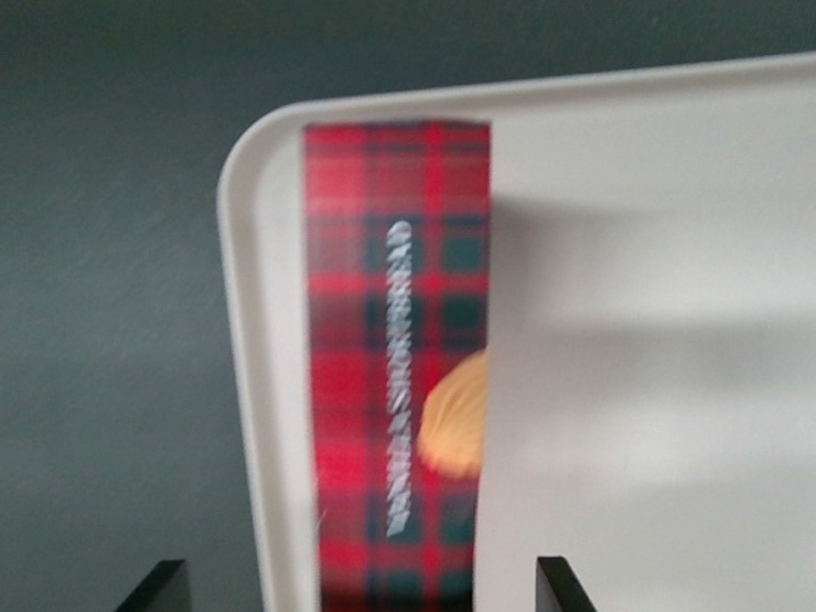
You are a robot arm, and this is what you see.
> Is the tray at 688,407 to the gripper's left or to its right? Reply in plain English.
For the tray at 688,407, it's right.
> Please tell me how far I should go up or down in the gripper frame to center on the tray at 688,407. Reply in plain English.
3 centimetres up in the wrist view.
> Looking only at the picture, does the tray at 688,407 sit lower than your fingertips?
No.
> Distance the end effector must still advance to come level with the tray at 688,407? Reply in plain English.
Approximately 7 centimetres.
